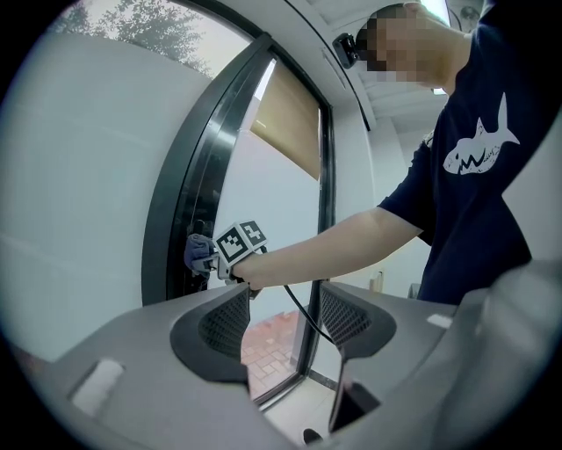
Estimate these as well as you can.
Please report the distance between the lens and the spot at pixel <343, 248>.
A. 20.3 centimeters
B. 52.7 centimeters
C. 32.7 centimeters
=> A
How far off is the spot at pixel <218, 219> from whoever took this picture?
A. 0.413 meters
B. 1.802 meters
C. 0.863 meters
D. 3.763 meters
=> A
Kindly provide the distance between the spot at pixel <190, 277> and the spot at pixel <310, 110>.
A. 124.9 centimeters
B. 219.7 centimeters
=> A
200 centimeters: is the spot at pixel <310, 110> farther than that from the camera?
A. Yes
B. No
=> B
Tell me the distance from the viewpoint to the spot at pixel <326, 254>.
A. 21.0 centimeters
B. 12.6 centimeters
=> A
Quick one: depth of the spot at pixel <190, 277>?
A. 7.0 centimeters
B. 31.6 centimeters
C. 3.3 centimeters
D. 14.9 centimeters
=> B
